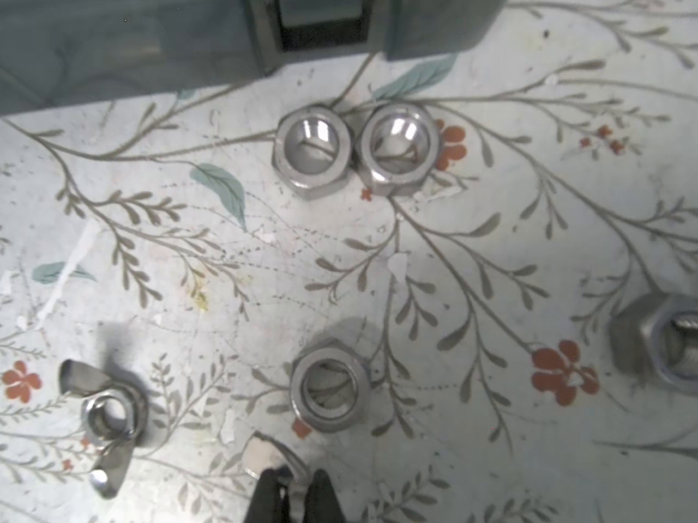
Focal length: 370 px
Keeping the loose wing nuts where it is, which way must the single hex nut be moved to reach it, right or left?
A: left
B: right
Answer: A
Quick one: the single hex nut wider than 1 centimeter?
A: No
B: Yes
Answer: B
